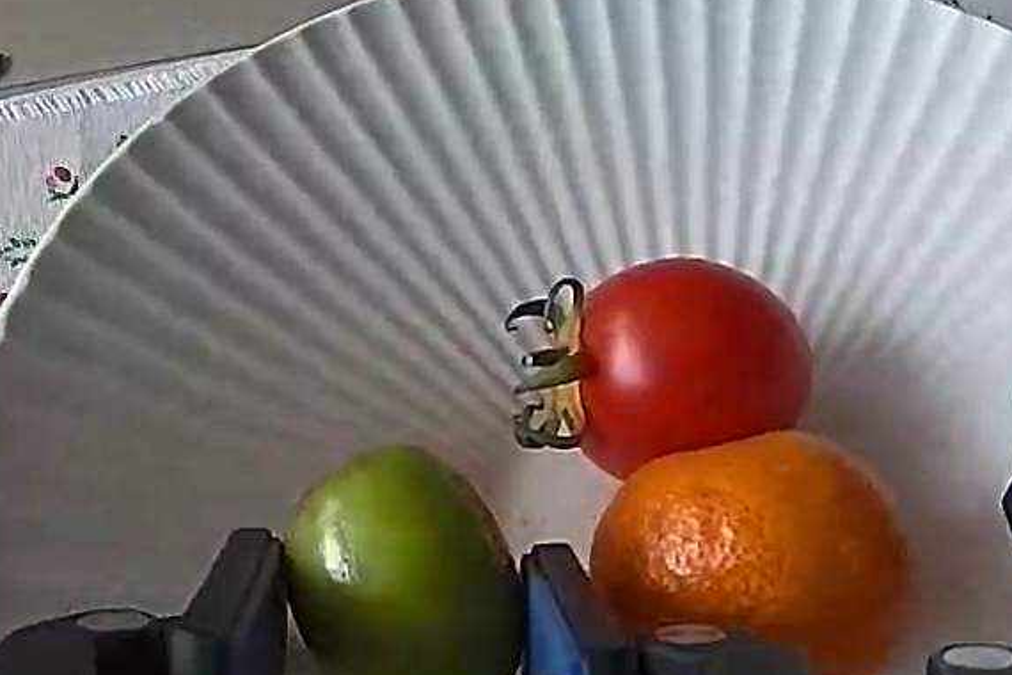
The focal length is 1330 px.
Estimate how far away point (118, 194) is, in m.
0.204
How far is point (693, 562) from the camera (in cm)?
15.2
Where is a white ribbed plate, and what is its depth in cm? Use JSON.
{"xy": [284, 279], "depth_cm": 20.9}
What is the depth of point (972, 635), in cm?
17.5
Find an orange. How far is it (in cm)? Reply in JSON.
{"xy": [769, 537], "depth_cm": 15.1}
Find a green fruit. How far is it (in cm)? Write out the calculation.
Position in the image: (403, 585)
Edge pixels: (313, 651), (501, 536)
Size in pixels = √((501 - 313)² + (651 - 536)²) = 220 px
True size ≈ 2.5 cm
Depth = focal length · true size / size in pixels = 1330 · 2.5 / 220 = 15.1 cm
